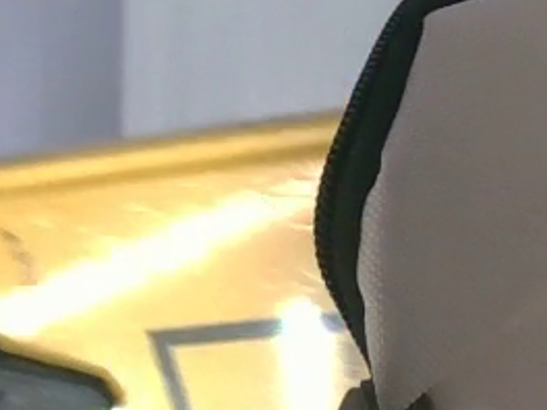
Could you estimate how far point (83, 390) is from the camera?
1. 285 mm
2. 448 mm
1.
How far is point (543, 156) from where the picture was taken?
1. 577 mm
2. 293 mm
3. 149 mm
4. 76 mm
3.
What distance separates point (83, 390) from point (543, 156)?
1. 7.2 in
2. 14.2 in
1.
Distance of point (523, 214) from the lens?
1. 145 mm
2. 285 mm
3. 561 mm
1.
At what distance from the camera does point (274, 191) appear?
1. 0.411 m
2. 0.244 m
2.
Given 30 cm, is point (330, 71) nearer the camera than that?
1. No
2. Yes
1.
